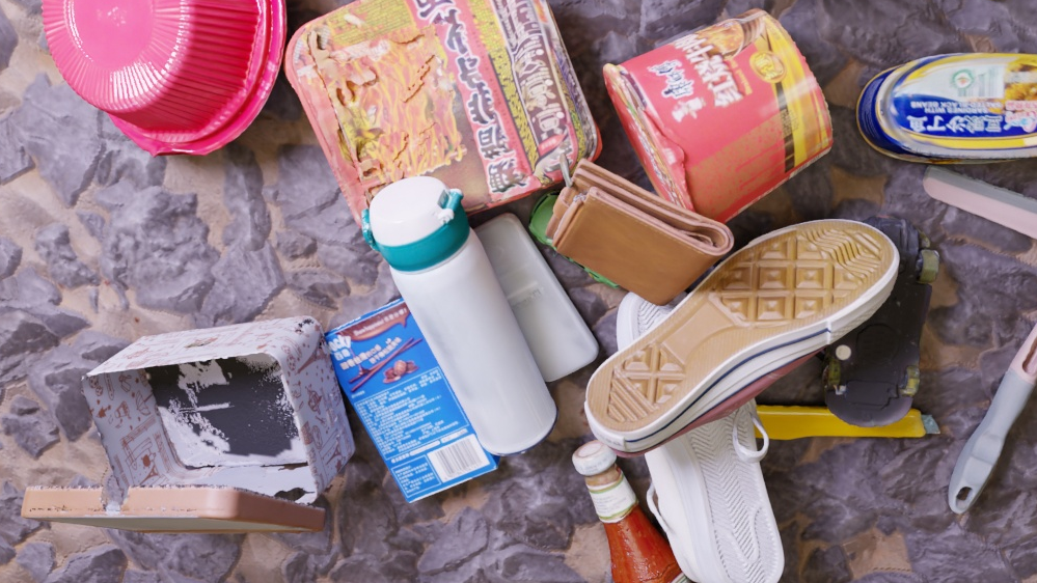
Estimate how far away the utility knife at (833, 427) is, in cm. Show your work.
Edges: (760, 422), (936, 422)
True span across the view ≈ 13.8 cm
Apparent span = 936 - 760 = 176 px
Focal length ≈ 950 px
Distance from the camera = focal length × true span / apparent span = 950 × 13.8 / 176 = 74.5 cm
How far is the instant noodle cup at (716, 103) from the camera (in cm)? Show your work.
Edges: (684, 34), (765, 196)
True span across the view ≈ 12.2 cm
Apparent span = √((765 - 684)² + (196 - 34)²) = 181 px
Distance from the camera = focal length × true span / apparent span = 950 × 12.2 / 181 = 64.0 cm
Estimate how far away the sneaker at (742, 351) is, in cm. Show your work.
Edges: (592, 432), (884, 234)
True span across the view ≈ 24.6 cm
Apparent span = √((884 - 592)² + (432 - 234)²) = 353 px
Distance from the camera = focal length × true span / apparent span = 950 × 24.6 / 353 = 66.2 cm
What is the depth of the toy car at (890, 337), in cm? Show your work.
Edges: (898, 218), (862, 427)
True span across the view ≈ 15.7 cm
Apparent span = √((898 - 862)² + (427 - 218)²) = 212 px
Distance from the camera = focal length × true span / apparent span = 950 × 15.7 / 212 = 70.4 cm
